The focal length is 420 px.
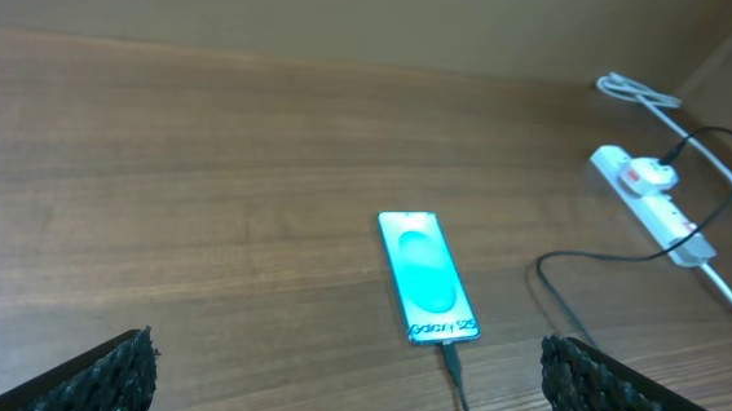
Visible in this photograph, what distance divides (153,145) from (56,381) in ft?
1.37

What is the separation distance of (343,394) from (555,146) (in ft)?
1.70

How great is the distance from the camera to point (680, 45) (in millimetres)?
853

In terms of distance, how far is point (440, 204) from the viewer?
19.54 inches

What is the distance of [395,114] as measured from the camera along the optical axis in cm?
59.4

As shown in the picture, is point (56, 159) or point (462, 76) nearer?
point (56, 159)

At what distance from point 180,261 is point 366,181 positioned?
22.0cm

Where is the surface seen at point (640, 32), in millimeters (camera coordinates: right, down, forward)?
(521, -327, 798)

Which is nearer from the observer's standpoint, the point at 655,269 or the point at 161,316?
the point at 161,316

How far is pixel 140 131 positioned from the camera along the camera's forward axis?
1.449 ft

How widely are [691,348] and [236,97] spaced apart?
596 millimetres

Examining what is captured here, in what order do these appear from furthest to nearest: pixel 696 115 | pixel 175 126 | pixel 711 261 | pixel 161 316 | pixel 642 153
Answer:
pixel 696 115 > pixel 642 153 > pixel 711 261 > pixel 175 126 > pixel 161 316

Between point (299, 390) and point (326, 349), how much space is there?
40mm

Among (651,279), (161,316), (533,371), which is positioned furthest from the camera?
(651,279)

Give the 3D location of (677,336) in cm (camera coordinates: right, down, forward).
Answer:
(34.1, 14.4, 46.1)

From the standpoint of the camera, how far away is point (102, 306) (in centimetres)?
31.4

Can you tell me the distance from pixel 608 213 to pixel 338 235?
1.293 ft

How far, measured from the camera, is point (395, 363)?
0.35 meters

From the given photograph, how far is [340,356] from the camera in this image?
34.2 centimetres

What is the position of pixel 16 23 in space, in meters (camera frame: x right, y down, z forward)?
(-0.422, -0.219, 0.492)

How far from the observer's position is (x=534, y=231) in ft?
1.68

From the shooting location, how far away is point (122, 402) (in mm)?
82

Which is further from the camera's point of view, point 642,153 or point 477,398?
point 642,153
